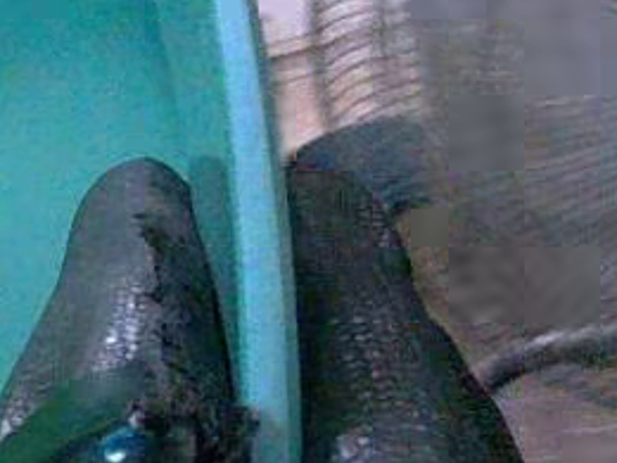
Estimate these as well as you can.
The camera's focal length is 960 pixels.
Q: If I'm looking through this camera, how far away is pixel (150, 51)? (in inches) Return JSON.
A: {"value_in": 4.4}
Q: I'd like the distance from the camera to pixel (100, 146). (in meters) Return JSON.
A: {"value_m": 0.123}
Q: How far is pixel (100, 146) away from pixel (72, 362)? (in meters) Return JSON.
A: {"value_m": 0.063}
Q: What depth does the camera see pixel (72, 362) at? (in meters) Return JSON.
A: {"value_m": 0.064}
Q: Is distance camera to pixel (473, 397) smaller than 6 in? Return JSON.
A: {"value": true}
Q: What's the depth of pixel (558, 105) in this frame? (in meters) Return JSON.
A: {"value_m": 0.451}
